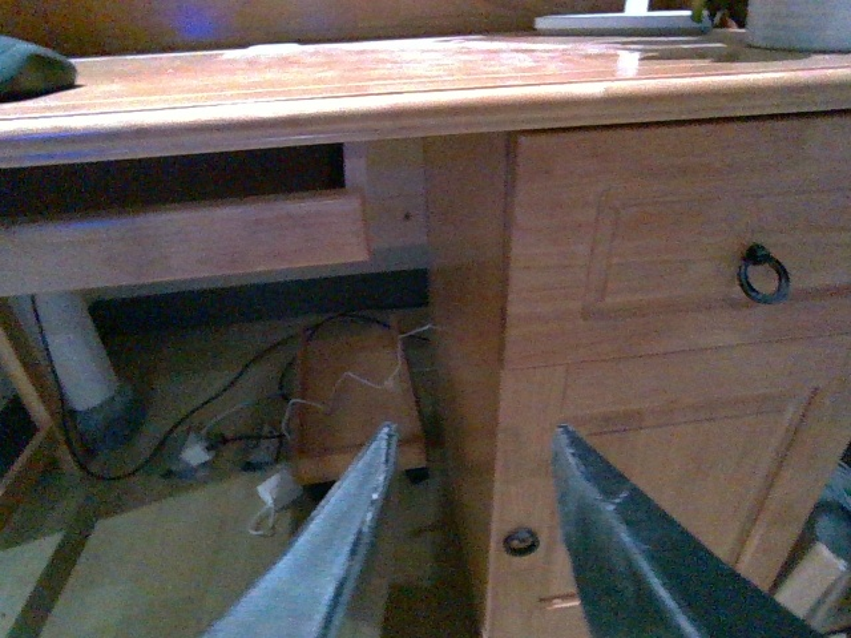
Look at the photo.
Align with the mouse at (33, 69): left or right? left
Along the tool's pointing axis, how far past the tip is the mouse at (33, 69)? 11.8 in
